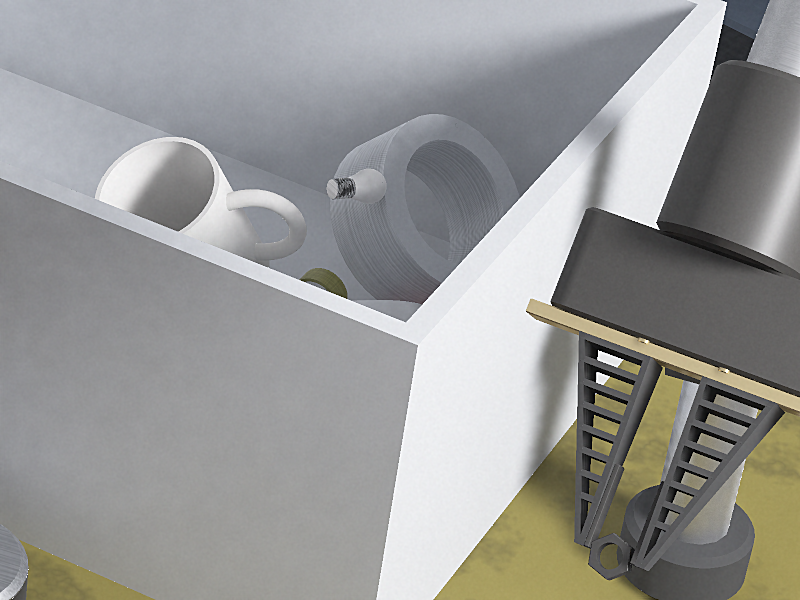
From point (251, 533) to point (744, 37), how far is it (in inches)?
79.65

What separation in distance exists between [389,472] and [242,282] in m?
0.117

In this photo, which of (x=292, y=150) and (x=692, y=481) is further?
(x=292, y=150)

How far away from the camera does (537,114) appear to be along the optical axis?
1.843 meters

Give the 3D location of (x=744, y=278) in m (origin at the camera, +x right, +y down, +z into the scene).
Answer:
(0.135, -0.008, 1.220)

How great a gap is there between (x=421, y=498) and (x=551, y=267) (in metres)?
0.150

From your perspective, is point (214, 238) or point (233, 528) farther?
point (214, 238)

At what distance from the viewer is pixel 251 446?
153.8 centimetres

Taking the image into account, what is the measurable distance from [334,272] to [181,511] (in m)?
0.328

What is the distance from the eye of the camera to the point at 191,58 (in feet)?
6.367

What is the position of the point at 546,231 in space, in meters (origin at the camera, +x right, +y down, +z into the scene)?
(0.075, -0.035, 1.591)

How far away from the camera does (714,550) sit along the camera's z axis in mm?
1658

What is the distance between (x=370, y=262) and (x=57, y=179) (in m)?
0.246

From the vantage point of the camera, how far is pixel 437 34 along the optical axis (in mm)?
1848

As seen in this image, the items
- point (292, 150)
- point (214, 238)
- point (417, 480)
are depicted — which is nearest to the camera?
point (417, 480)

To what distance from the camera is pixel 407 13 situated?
6.071 feet

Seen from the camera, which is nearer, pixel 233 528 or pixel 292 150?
pixel 233 528

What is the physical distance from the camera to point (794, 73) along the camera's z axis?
122.0 cm

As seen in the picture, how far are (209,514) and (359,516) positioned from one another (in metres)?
0.089

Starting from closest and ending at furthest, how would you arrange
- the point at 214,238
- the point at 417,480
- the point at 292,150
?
the point at 417,480 < the point at 214,238 < the point at 292,150

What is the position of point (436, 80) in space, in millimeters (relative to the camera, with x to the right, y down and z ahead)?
(22, -131, 1864)

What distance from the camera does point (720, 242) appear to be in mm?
1208

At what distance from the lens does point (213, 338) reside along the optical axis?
1515mm
